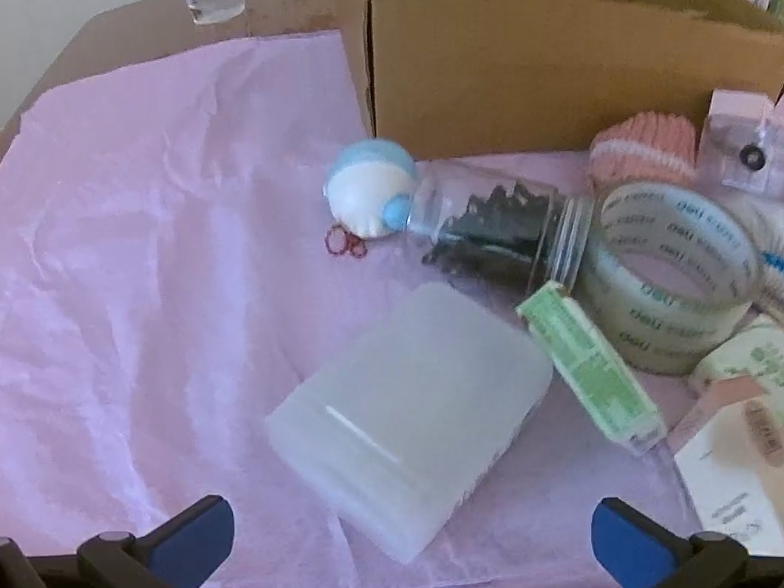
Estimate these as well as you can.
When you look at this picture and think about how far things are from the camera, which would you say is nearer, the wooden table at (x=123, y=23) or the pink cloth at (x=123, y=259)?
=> The pink cloth.
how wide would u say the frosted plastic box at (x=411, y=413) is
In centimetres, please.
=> 6.3 centimetres.
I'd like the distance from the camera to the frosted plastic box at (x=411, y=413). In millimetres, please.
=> 180 millimetres.
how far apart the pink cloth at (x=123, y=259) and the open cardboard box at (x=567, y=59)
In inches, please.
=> 10.4 inches.
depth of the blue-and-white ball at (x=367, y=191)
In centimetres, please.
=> 24.3 centimetres.
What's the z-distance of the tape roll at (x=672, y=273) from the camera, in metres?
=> 0.264 metres.
